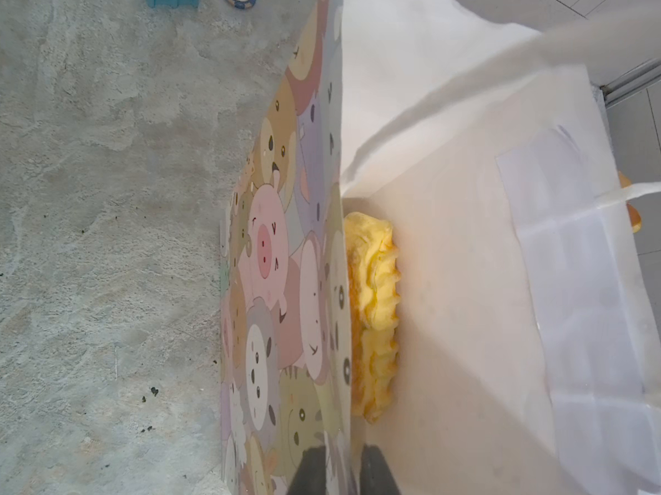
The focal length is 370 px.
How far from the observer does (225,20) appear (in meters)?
0.390

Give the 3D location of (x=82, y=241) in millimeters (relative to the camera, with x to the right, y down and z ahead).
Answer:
(-192, -5, 300)

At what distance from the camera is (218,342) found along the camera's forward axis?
32.4 centimetres

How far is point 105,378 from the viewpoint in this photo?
28.8cm

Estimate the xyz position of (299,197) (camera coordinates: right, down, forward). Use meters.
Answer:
(-0.010, -0.015, 0.124)

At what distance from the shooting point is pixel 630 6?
577mm

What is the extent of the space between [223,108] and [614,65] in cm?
73.4

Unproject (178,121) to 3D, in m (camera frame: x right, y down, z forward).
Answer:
(-0.139, -0.108, 0.349)

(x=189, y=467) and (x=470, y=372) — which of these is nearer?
(x=470, y=372)

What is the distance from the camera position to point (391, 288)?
259mm

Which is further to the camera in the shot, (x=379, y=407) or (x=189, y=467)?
(x=189, y=467)

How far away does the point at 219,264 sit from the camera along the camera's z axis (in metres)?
0.337

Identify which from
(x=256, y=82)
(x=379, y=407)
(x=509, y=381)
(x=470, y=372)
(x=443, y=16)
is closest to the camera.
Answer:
(x=443, y=16)

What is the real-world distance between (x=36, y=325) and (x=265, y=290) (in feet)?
0.709

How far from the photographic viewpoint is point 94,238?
11.93 inches

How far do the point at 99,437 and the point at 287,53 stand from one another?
1.228 ft

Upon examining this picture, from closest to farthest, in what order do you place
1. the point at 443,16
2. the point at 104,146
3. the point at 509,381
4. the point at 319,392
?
the point at 319,392
the point at 443,16
the point at 509,381
the point at 104,146

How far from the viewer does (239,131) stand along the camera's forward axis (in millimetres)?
372

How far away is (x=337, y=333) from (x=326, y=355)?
1.2 cm

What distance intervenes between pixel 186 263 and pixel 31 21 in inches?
8.76

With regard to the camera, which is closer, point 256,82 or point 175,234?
point 175,234

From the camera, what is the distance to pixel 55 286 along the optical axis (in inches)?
11.28

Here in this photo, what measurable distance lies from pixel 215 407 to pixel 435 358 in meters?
0.186
